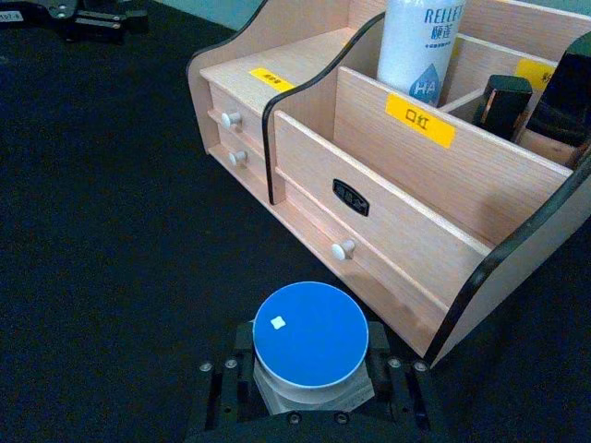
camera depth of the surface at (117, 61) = 539 millimetres
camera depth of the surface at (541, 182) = 175 millimetres
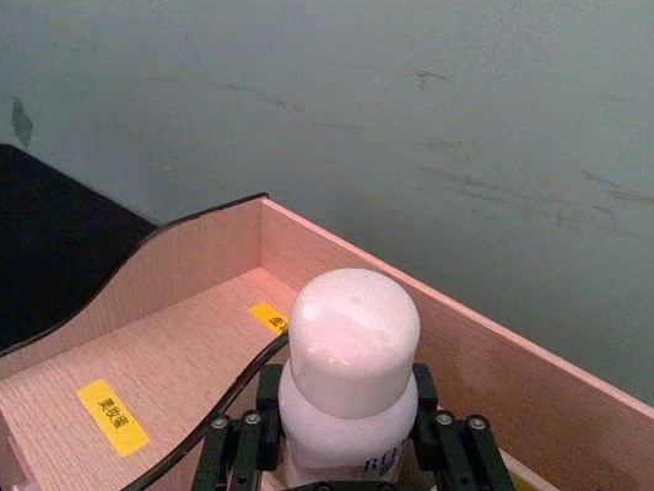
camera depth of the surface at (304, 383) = 131 millimetres
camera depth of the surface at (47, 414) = 227 millimetres
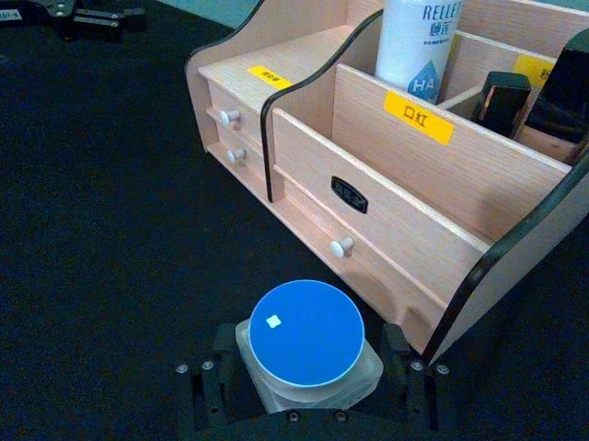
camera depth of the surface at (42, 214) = 307 millimetres
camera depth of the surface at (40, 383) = 210 millimetres
